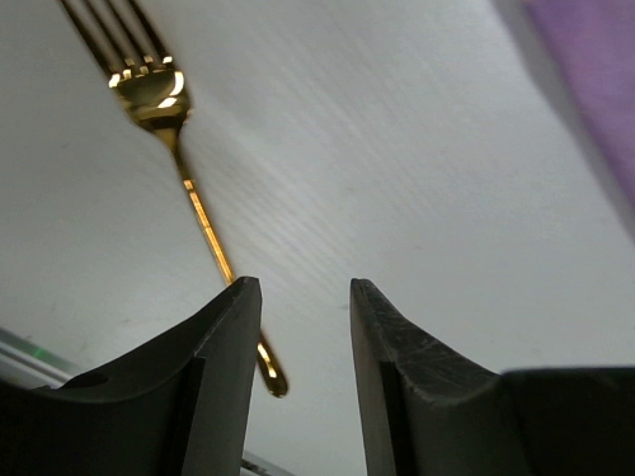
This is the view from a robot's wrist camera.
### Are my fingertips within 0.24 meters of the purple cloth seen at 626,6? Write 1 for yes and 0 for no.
1

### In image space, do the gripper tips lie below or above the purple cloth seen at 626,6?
In the photo, the gripper tips are below the purple cloth seen at 626,6.

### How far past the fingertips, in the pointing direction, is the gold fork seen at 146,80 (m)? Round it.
I'd say 0.06 meters.

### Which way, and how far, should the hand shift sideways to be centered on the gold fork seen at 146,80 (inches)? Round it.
Looks like 2 inches to the left.

